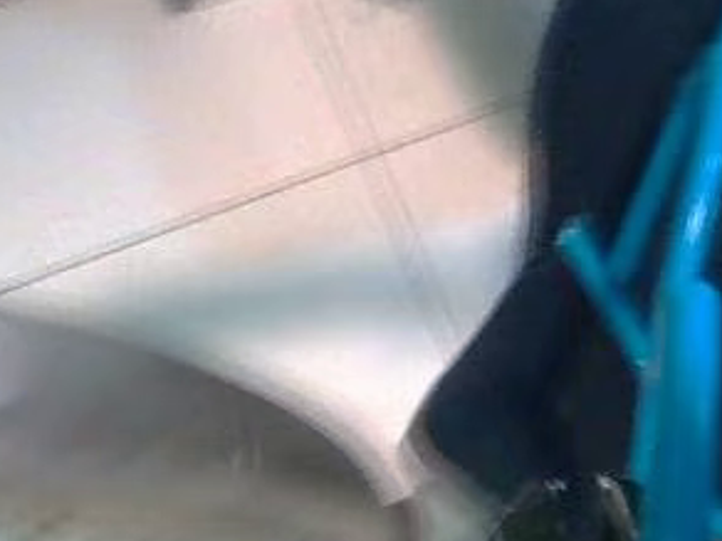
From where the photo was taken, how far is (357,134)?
1.192 metres

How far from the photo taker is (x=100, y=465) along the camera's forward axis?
41.6cm

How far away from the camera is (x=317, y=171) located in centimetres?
117.2

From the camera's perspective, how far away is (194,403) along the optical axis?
0.460 meters

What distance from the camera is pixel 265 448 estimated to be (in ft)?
1.623

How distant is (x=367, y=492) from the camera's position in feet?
1.906

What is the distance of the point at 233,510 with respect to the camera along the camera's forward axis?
0.484 m
